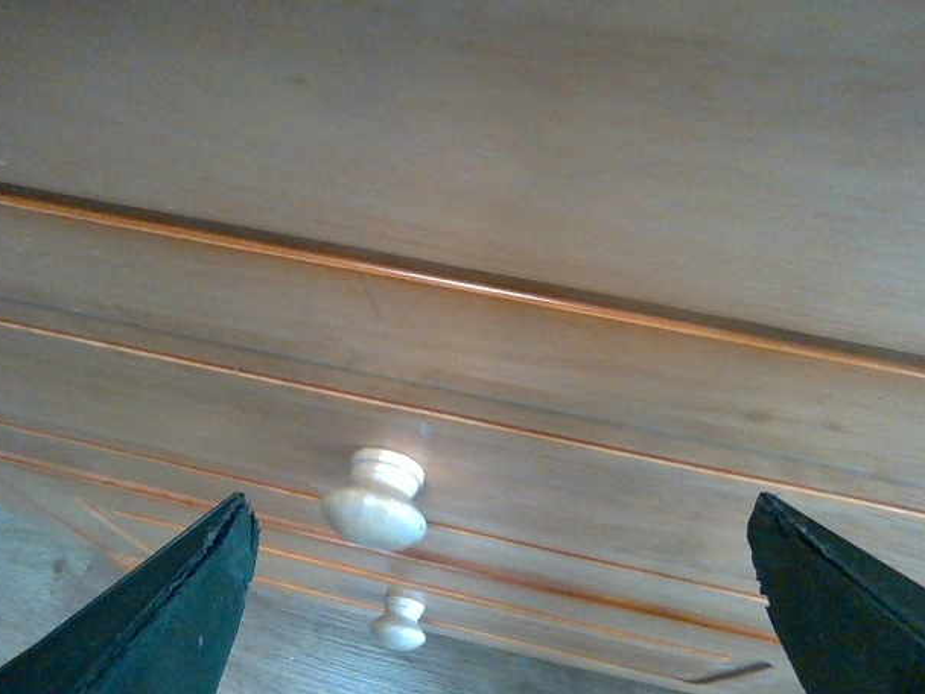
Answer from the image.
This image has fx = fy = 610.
Q1. Is the separation between the drawer @ column 592, row 442 and the tool tip below 0.6 inches?
A1. no

